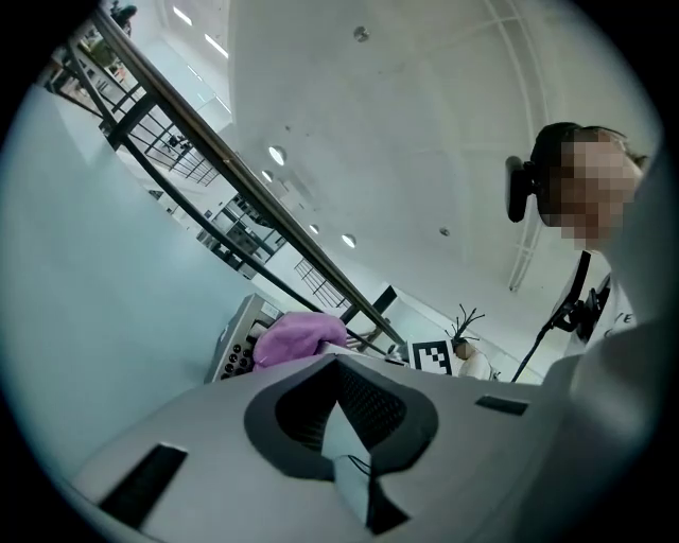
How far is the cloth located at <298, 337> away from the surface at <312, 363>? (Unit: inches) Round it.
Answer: approx. 5 inches
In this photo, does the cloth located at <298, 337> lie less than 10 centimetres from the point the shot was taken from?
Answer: no
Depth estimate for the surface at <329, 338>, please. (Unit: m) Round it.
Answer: approx. 0.22 metres
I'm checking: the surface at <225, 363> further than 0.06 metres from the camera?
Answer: yes
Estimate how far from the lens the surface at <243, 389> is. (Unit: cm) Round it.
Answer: approx. 6 centimetres
